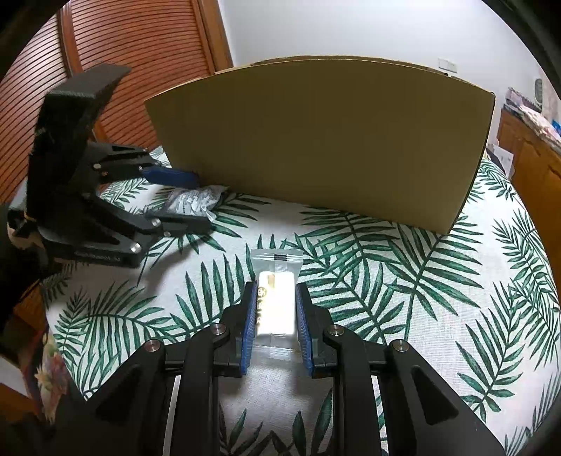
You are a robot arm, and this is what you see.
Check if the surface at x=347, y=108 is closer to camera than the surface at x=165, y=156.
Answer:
yes
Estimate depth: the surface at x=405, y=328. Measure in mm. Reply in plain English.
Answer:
About 104 millimeters.
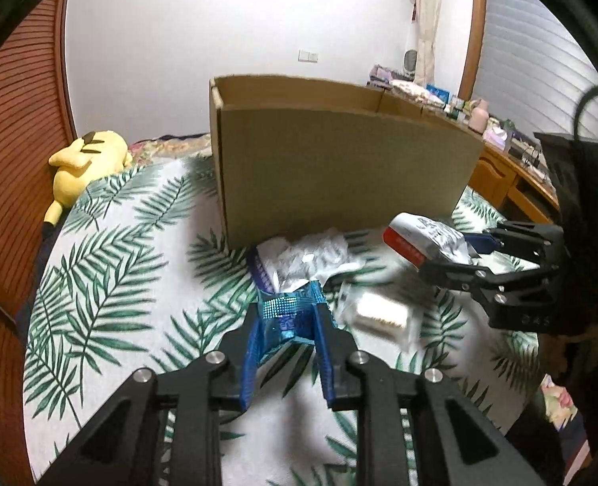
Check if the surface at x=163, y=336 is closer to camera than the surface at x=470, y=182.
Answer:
yes
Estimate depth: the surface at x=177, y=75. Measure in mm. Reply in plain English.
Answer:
About 1322 millimeters.
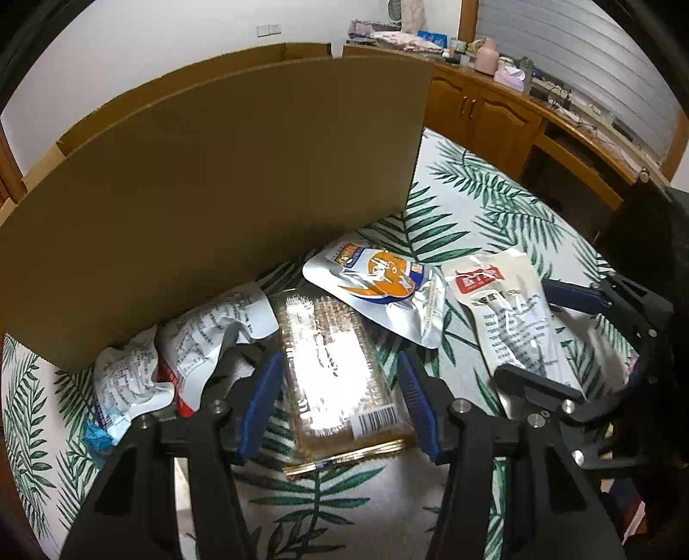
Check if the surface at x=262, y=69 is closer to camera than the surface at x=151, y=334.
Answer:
yes
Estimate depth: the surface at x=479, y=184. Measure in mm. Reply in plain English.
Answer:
About 238 millimeters.
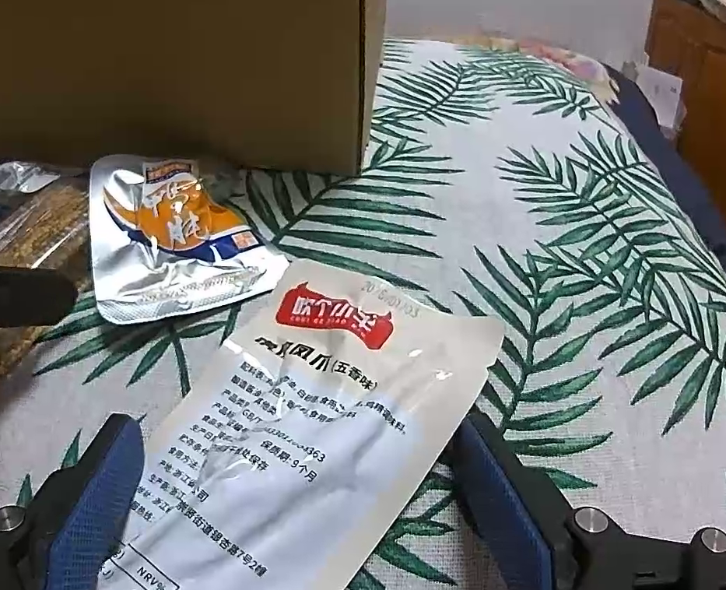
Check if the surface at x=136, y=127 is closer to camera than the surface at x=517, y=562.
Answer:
no
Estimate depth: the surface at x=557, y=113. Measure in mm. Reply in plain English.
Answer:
About 274 millimeters.
